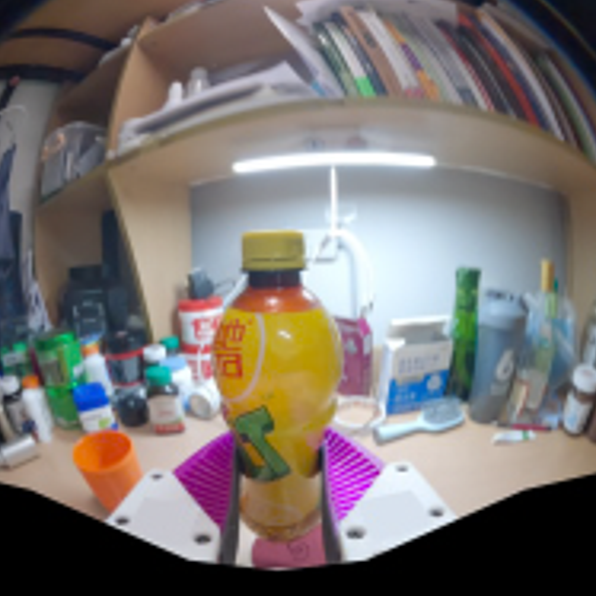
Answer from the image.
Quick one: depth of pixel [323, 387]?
about 9.2 cm
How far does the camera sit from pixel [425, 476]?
about 27.6 cm
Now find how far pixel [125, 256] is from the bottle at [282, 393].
about 90.7 cm
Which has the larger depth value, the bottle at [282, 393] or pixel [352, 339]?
pixel [352, 339]
